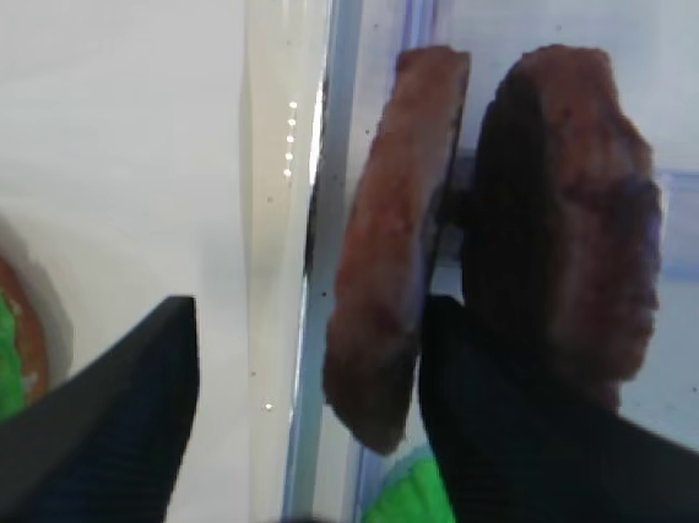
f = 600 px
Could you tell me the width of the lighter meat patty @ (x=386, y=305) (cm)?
1.4 cm
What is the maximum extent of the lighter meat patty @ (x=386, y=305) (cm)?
7.8 cm
